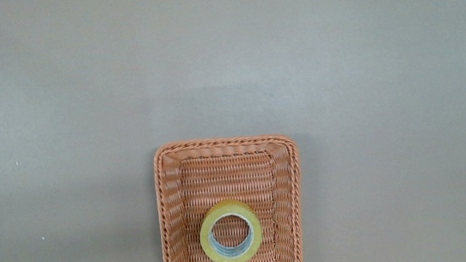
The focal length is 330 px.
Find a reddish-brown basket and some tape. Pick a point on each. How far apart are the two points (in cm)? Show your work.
Reddish-brown basket: pixel (254, 169), depth ≈ 62.1 cm
Tape: pixel (225, 255), depth ≈ 59.4 cm
Offset across the image ≈ 16.2 cm
Depth offset = 62.1 - 59.4 = 2.7 cm
Distance = √(offset across the image² + depth offset²) = √(16.2² + 2.7²) = 16.4 cm
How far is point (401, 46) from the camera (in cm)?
60.8
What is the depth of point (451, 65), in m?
0.62
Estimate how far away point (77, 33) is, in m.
0.57
